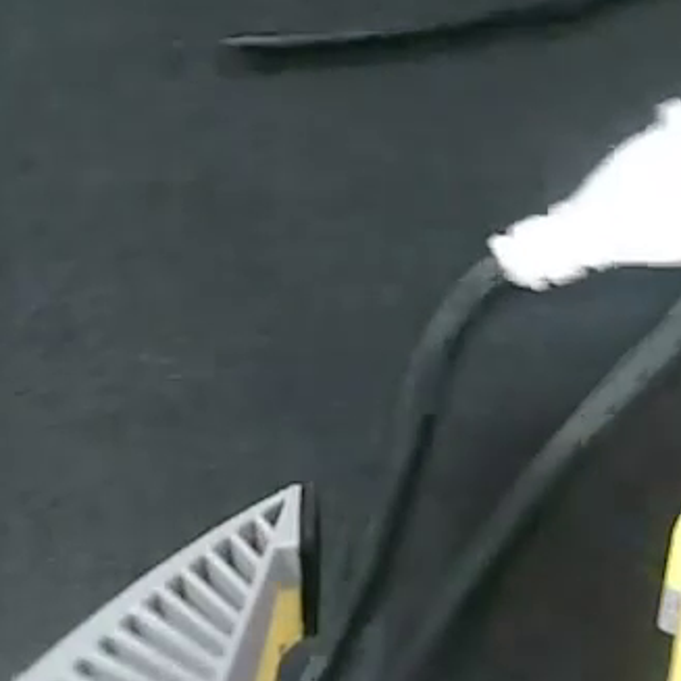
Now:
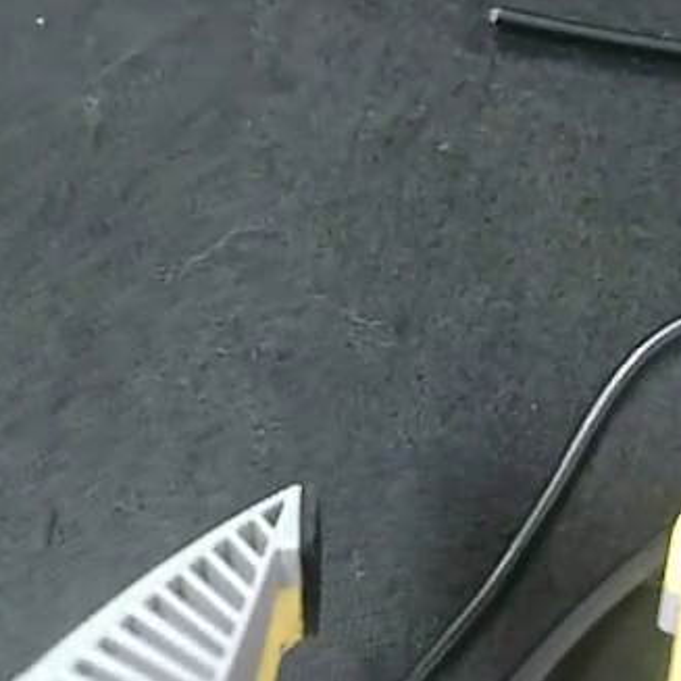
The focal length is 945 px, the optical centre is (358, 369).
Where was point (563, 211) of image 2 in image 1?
[323, 210]
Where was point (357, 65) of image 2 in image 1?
[103, 128]
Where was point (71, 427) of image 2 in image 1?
out of view
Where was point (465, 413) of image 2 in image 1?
[282, 420]
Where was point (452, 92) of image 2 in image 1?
[195, 129]
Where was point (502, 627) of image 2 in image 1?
[364, 607]
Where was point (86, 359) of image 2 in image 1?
out of view
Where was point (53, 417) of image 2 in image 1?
out of view
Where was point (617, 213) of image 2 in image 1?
[372, 198]
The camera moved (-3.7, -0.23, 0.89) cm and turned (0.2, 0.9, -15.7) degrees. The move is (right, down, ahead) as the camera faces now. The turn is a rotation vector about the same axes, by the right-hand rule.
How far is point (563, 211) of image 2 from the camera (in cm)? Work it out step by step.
Same point in image 1: (323, 210)
Lens distortion: small
With the camera's turn undone = (323, 210) rotated by (-0.2, -0.9, 15.7) degrees = (352, 208)
Parallax in x = 352 − 563 = -211 px
Pixels from centre = 352 − 358 = -6 px
Depth = (focal length × move right − pixels from centre × move ahead) / parallax = (945 × (-3.7) − (-6) × 0.89) / (-211) = (-3496.5 − (-5.34)) / (-211) = -3491.16 / (-211) = 16.5 cm
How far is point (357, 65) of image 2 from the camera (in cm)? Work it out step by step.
Same point in image 1: (103, 128)
Lens distortion: small
With the camera's turn undone = (103, 128) rotated by (-0.2, -0.9, 15.7) degrees = (162, 68)
Parallax in x = 162 − 357 = -195 px
Pixels from centre = 162 − 358 = -196 px
Depth = (focal length × move right − pixels from centre × move ahead) / parallax = (945 × (-3.7) − (-196) × 0.89) / (-195) = (-3496.5 − (-174.44)) / (-195) = -3322.06 / (-195) = 17.0 cm
